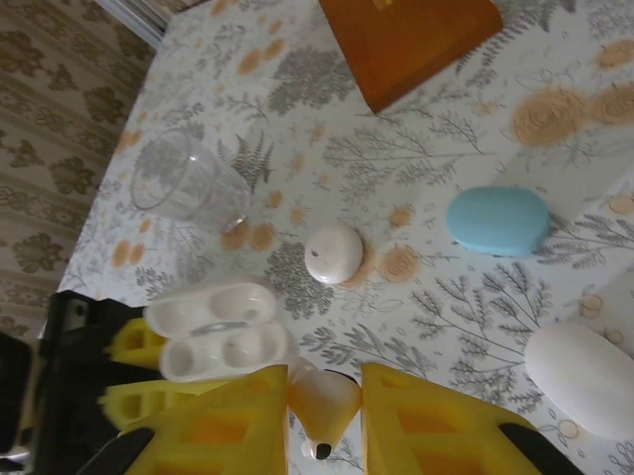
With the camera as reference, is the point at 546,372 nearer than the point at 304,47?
Yes

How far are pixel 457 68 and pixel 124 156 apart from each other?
1.703 ft

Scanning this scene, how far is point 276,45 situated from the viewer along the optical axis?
475mm

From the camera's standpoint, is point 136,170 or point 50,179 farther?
point 50,179

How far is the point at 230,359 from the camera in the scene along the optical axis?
16.6 centimetres

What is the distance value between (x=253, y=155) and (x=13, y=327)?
0.52 metres

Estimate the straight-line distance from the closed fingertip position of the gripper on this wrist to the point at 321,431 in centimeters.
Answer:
1.1

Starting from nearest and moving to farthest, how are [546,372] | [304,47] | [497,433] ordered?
[497,433] → [546,372] → [304,47]

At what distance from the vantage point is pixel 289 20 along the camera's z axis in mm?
477

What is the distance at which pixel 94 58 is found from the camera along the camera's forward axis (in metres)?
0.68

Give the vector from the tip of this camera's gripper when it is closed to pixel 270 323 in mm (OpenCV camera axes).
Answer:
(-22, 1, 72)

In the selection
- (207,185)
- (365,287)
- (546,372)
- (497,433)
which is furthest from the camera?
(207,185)

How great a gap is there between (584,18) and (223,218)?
33.5cm

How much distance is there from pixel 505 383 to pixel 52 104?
752 mm

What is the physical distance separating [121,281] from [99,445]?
370 millimetres

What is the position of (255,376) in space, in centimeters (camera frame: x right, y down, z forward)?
(-1.4, 3.0, 8.3)

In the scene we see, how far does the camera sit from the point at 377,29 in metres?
0.36

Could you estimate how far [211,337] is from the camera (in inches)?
6.72

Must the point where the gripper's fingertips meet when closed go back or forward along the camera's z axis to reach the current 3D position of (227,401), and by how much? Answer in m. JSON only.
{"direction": "back", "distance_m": 0.020}

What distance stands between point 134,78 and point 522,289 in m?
0.77

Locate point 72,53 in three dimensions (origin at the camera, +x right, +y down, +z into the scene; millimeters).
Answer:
(-420, -311, 649)

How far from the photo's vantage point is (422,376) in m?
0.25

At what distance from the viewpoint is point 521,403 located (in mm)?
218

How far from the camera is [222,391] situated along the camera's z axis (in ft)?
0.25

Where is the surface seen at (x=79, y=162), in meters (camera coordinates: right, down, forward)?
(-0.422, -0.131, 0.674)

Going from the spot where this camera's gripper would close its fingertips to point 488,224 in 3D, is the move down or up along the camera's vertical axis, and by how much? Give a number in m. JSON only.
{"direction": "up", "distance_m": 0.044}

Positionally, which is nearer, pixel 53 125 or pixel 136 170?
pixel 136 170
